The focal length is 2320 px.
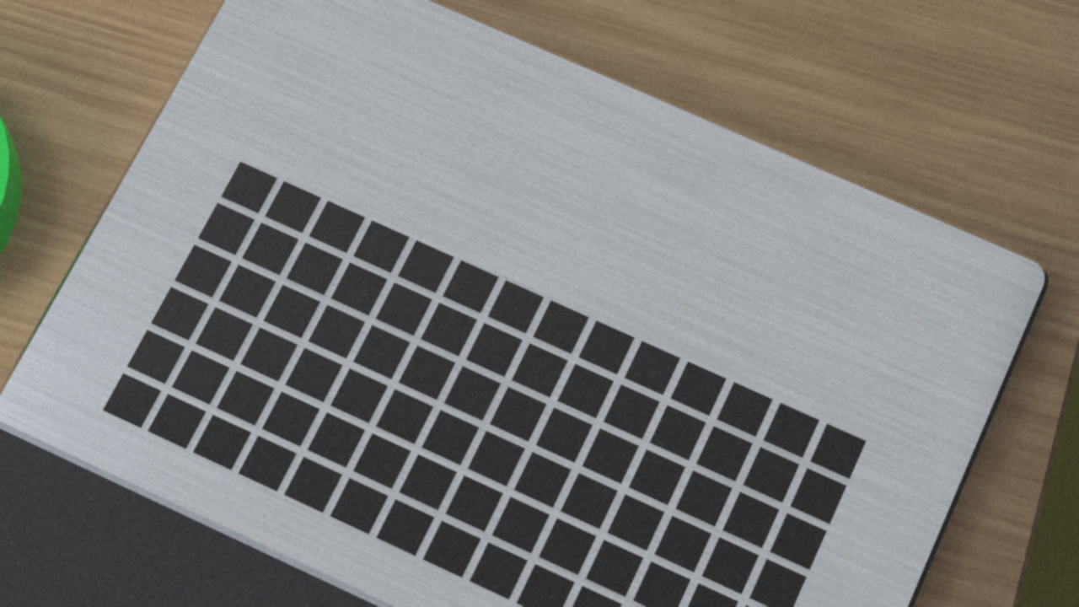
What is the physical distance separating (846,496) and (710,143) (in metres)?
0.15

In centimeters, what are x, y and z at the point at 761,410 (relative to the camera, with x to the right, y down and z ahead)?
(8.3, 4.0, 87.0)

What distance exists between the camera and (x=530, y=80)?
91.4 cm

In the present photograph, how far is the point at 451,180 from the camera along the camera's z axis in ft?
2.95

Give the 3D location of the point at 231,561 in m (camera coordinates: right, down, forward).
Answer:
(-0.109, 0.091, 0.818)

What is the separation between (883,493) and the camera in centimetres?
86.1

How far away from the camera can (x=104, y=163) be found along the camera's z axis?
91.4 cm

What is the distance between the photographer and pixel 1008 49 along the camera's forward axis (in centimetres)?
93.4

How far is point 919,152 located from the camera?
919 mm

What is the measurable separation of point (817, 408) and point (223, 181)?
0.800ft

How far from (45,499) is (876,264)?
0.32m

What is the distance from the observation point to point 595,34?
93.4cm

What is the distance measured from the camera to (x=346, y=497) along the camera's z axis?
858 millimetres

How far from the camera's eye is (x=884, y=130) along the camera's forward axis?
92.2 centimetres

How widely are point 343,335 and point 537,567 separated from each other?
11.6 centimetres

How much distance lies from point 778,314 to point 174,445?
9.16 inches

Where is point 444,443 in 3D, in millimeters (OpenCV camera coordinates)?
(-35, 52, 865)

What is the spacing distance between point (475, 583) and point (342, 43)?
0.734 ft
